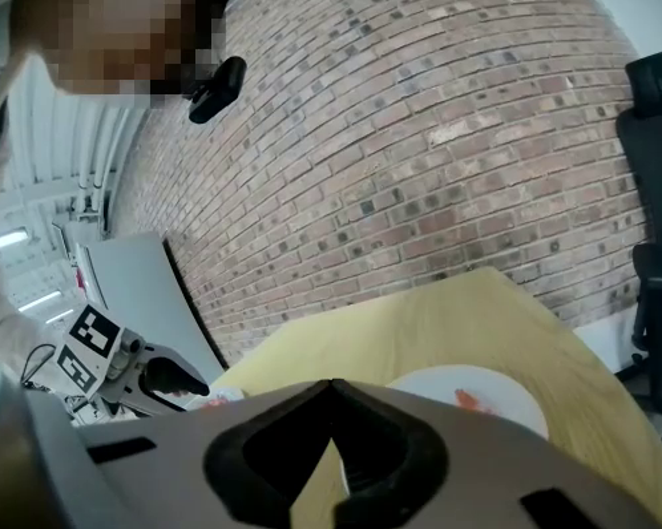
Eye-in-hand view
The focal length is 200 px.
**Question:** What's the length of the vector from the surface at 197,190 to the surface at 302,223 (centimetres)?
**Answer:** Roughly 70.2 centimetres in a straight line.

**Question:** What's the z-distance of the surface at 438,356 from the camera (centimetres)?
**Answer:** That's 20.4 centimetres.

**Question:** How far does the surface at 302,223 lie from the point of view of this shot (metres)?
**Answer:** Roughly 0.752 metres from the viewpoint.

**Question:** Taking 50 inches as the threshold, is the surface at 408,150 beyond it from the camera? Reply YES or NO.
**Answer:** NO

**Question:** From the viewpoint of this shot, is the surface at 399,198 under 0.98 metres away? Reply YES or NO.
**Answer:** YES

